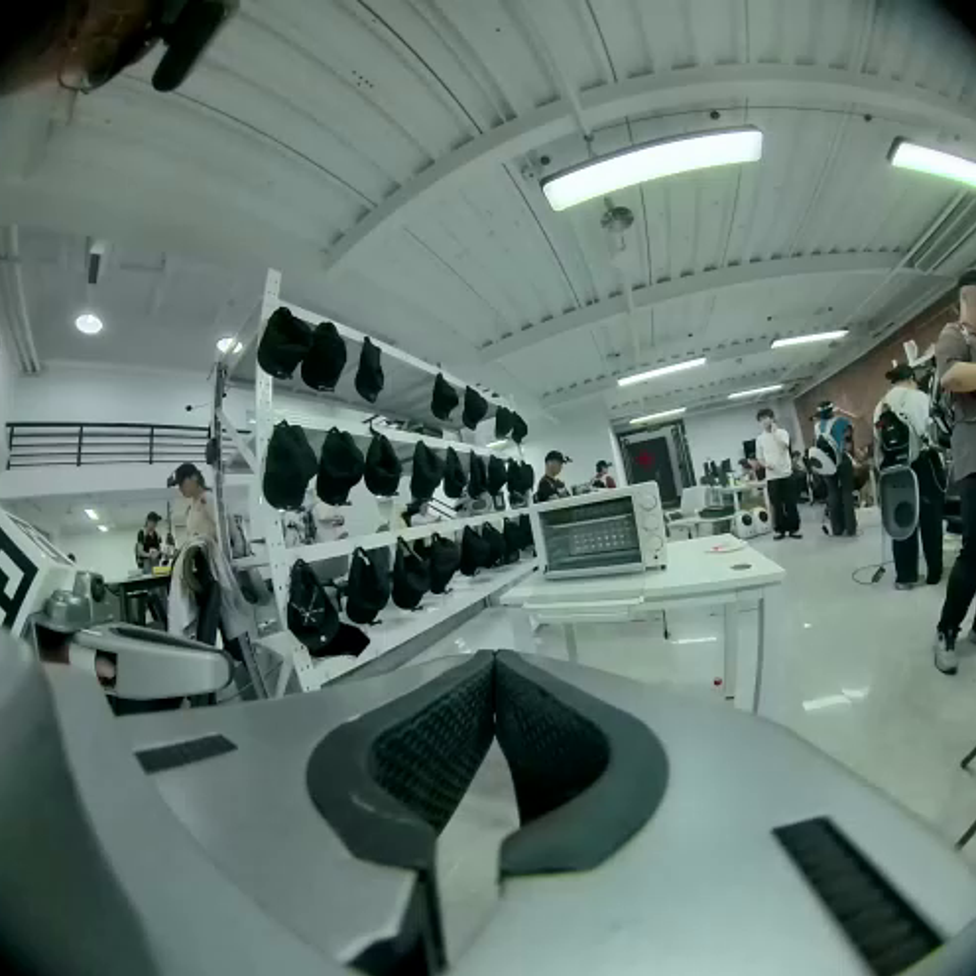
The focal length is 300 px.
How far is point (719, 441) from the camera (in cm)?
445.6
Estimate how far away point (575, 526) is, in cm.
95.6
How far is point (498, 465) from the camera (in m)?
1.867
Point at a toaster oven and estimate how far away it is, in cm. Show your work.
Pixel: (610, 530)
Endpoints: (538, 546), (663, 523)
Apparent span = sqrt((663 - 538)**2 + (546 - 523)**2) = 127 px
True span ~ 41.6 cm
Distance from the camera = focal length * true span / apparent span = 300 * 41.6 / 127 = 98.3 cm
